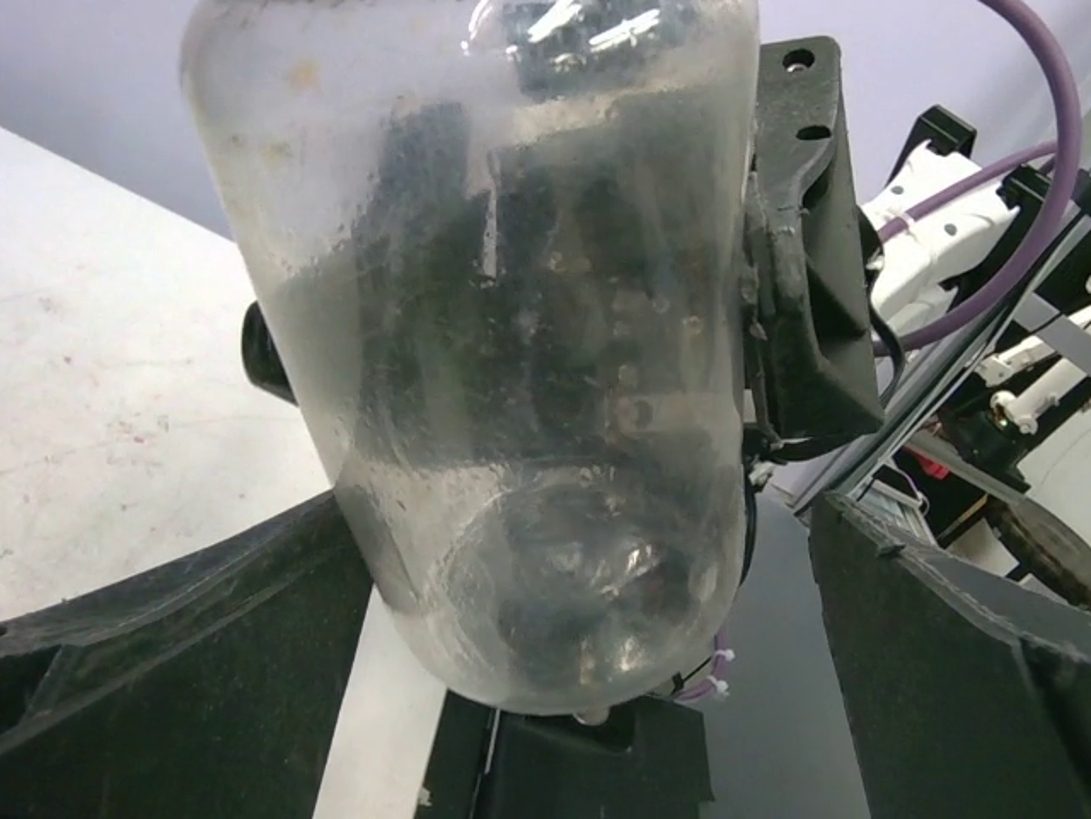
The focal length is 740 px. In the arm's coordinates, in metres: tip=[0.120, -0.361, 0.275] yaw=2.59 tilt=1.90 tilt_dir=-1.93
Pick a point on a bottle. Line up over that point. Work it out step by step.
Bottle: at (481, 154)
Going straight down, the gripper lands: below the picture
Offset right in the picture ~ -0.044 m
Offset up in the picture ~ -0.043 m (measured in the arm's xy plane; from this camera angle, the point appears above the landing spot)
Picture right, in the arm's axes = (cos(yaw), sin(yaw)) = (cos(2.59), sin(2.59)) = (-0.852, 0.524)
Picture up, in the arm's axes = (-sin(yaw), cos(yaw)) = (-0.524, -0.852)
Move = offset right * picture right + offset up * picture up = -0.044 * (-0.852, 0.524) + (-0.043) * (-0.524, -0.852) = (0.060, 0.014) m
New position = tip + move = (0.120, -0.361) + (0.060, 0.014) = (0.180, -0.347) m
Distance to move = sqrt(0.060**2 + 0.014**2) = 0.062 m
Lined up already (within 0.02 m)? 0.062 >= 0.02, so no
